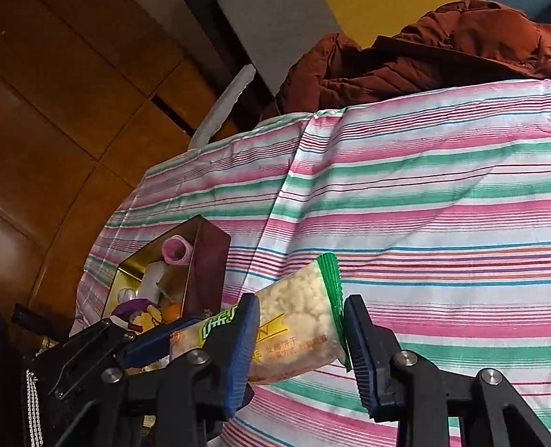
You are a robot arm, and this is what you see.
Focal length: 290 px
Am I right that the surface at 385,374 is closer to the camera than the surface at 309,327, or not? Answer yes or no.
yes
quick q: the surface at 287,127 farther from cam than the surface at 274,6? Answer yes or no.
no
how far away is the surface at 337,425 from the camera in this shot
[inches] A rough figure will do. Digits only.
7
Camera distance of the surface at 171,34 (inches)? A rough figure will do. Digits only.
48
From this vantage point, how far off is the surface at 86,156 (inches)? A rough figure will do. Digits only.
38
